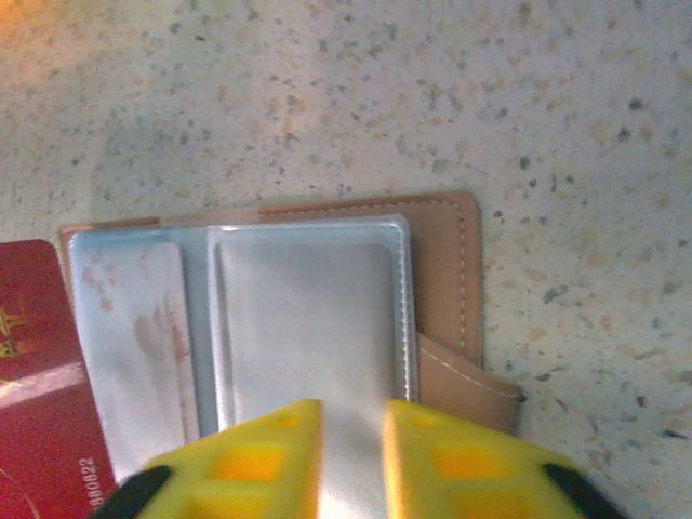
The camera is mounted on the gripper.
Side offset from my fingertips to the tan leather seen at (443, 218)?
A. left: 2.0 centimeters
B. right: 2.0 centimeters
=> B. right: 2.0 centimeters
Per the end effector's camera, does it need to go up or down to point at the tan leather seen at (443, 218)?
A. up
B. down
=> A. up
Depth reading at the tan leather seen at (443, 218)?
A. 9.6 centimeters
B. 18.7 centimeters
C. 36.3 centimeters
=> A. 9.6 centimeters
